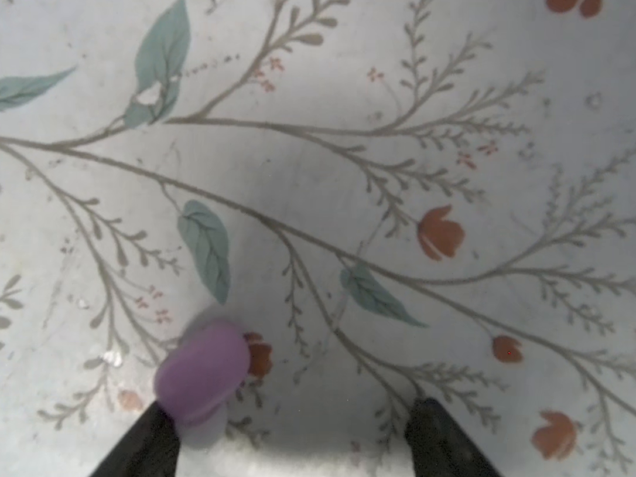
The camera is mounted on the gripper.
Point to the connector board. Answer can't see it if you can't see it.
can't see it
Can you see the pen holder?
No
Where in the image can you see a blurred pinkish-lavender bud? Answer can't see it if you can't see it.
column 203, row 372
